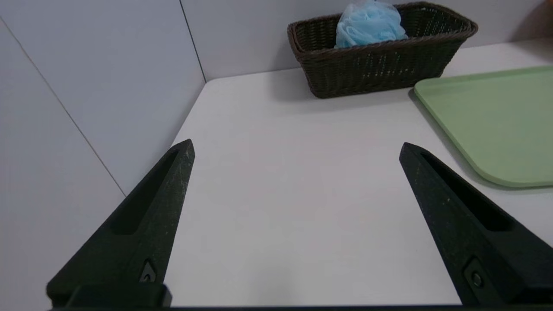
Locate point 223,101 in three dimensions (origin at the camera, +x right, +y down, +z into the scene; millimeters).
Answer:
(-112, -119, 593)

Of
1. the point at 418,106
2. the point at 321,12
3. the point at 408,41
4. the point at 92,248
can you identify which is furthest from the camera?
the point at 321,12

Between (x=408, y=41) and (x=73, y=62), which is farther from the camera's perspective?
(x=408, y=41)

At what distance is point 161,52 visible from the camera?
1.632 feet

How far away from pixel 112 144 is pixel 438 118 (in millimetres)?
457

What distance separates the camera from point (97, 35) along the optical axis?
1.130 feet

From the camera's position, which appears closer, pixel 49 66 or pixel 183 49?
pixel 49 66

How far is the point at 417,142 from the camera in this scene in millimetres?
391

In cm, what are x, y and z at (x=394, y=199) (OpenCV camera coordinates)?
(13.5, 4.9, 31.8)

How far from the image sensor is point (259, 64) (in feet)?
2.185

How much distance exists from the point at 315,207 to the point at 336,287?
0.318 feet

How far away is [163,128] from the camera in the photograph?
1.603 ft

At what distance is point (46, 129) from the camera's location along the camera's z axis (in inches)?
10.68

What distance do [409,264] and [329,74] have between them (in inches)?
12.97

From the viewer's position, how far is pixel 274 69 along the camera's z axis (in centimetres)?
67.2

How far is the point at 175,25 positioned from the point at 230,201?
1.331 ft

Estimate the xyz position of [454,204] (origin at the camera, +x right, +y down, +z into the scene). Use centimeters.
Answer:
(5.5, 1.5, 8.5)

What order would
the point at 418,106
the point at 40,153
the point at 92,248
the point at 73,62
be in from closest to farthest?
1. the point at 92,248
2. the point at 40,153
3. the point at 73,62
4. the point at 418,106

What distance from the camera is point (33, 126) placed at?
0.259 meters

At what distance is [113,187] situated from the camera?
357mm

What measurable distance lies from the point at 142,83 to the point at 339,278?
396 mm

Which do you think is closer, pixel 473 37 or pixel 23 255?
pixel 23 255

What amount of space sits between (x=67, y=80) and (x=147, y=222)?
12.18 inches
